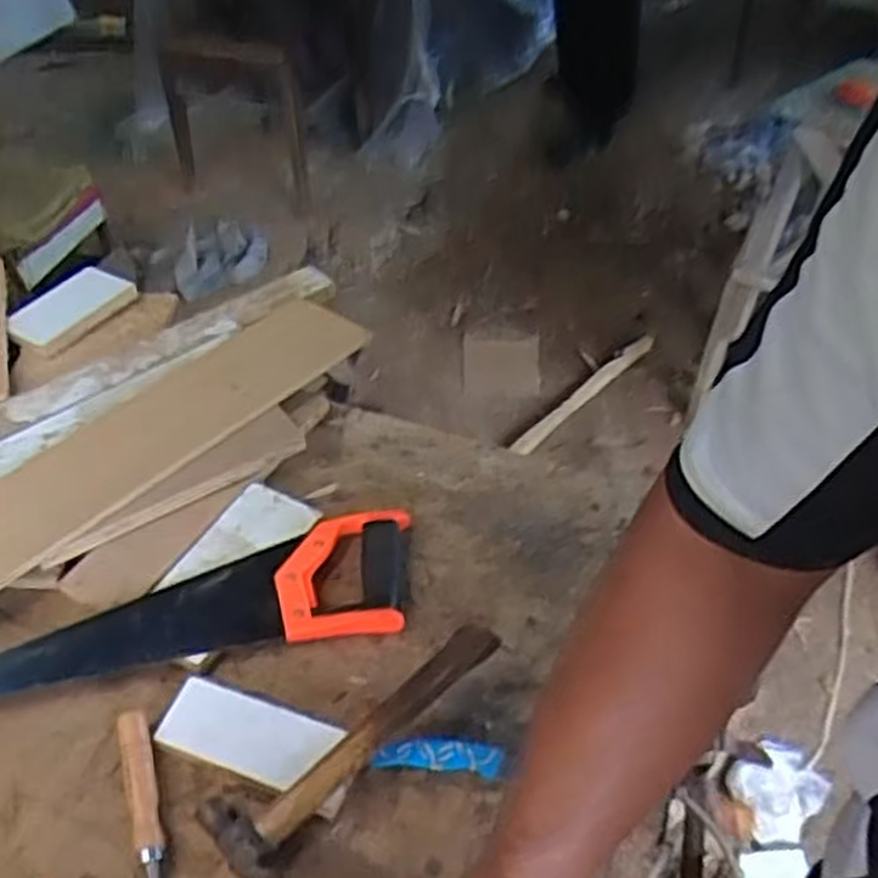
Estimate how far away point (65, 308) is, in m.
1.151
